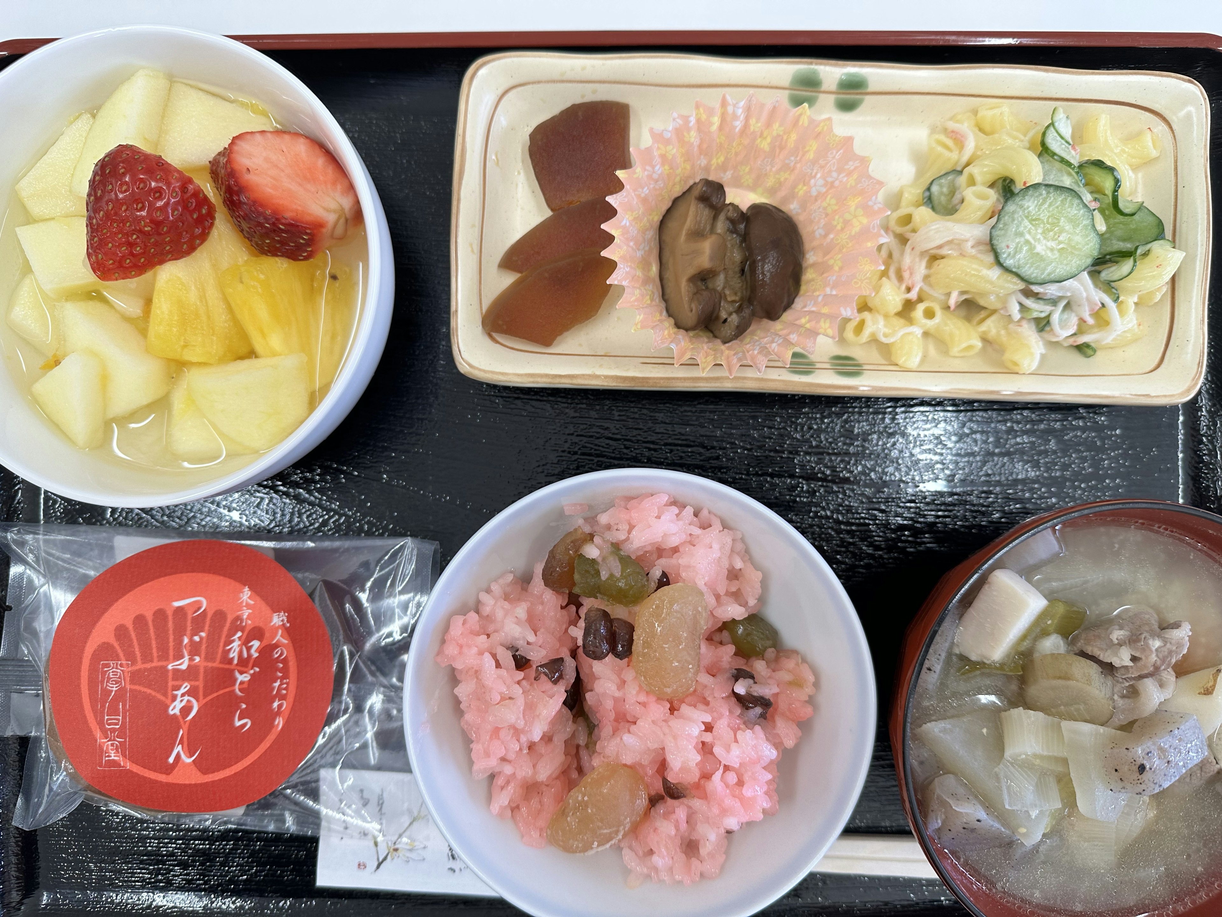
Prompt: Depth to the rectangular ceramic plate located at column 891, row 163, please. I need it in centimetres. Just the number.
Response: 25.3

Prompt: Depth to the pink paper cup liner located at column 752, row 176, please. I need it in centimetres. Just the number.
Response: 24.7

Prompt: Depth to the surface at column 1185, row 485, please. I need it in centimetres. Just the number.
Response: 24.7

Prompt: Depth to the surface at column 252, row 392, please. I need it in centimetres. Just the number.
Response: 20.8

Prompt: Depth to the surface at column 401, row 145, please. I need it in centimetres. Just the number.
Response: 25.3

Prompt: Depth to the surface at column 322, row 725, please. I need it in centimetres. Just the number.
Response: 24.0

